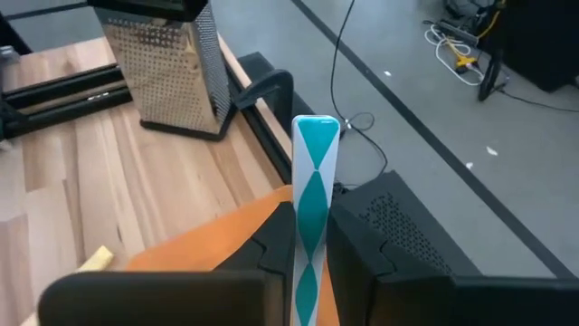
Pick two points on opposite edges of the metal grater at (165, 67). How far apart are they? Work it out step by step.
Actual size ≈ 12.3 cm
Edge pixels: (124, 77), (220, 54)
Size in the image = √((220 - 124)² + (77 - 54)²) = 99 px
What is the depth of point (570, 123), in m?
1.634
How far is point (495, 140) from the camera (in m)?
1.547
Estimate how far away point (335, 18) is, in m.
2.125
